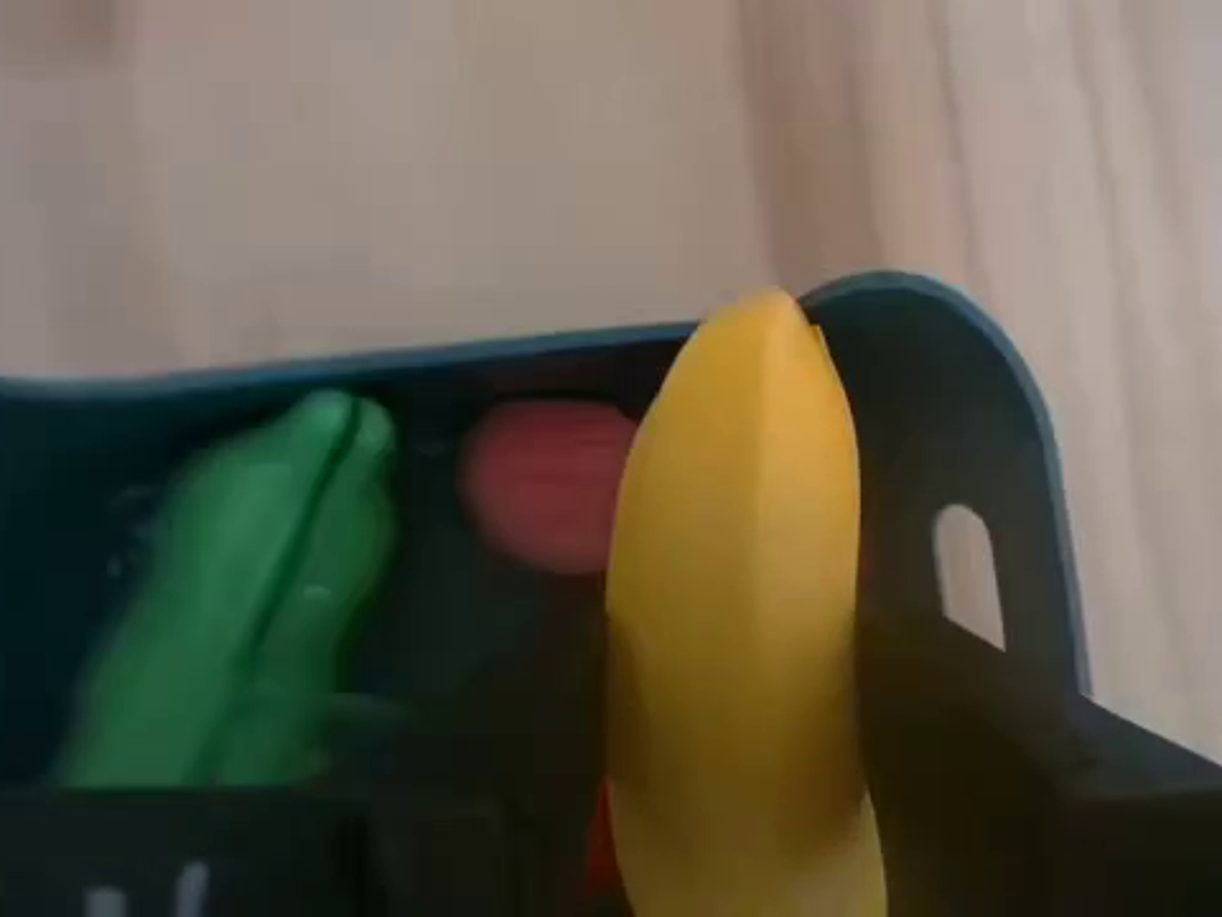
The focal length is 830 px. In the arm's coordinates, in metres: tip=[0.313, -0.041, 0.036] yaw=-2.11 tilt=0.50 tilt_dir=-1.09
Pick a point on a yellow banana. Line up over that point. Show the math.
Yellow banana: at (731, 612)
Spot straight below the gripper: (729, 603)
Error right in the picture ≈ -0.006 m
Error up in the picture ≈ 0.001 m
Picture right, in the arm's axes = (cos(yaw), sin(yaw)) = (cos(-2.11), sin(-2.11)) = (-0.513, -0.858)
Picture up, in the arm's axes = (-sin(yaw), cos(yaw)) = (0.858, -0.513)
Move = error right * picture right + error up * picture up = -0.006 * (-0.513, -0.858) + 0.001 * (0.858, -0.513) = (0.004, 0.005) m
New position = tip + move = (0.313, -0.041) + (0.004, 0.005) = (0.317, -0.036) m
Distance to move = sqrt(0.004^2 + 0.005^2) = 0.006 m
Lined up before the move (within 0.02 m)? 0.006 < 0.02, so yes
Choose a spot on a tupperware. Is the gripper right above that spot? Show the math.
Tupperware: at (961, 406)
Spot straight below the gripper: (729, 603)
Error right in the picture ≈ 0.041 m
Error up in the picture ≈ 0.028 m
Picture right, in the arm's axes = (cos(yaw), sin(yaw)) = (cos(-2.11), sin(-2.11)) = (-0.513, -0.858)
Picture up, in the arm's axes = (-sin(yaw), cos(yaw)) = (0.858, -0.513)
Move = error right * picture right + error up * picture up = 0.041 * (-0.513, -0.858) + 0.028 * (0.858, -0.513) = (0.003, -0.050) m
New position = tip + move = (0.313, -0.041) + (0.003, -0.050) = (0.316, -0.091) m
Distance to move = sqrt(0.003^2 + (-0.050)^2) = 0.050 m
Lined up (within 0.02 m)? 0.050 >= 0.02, so no
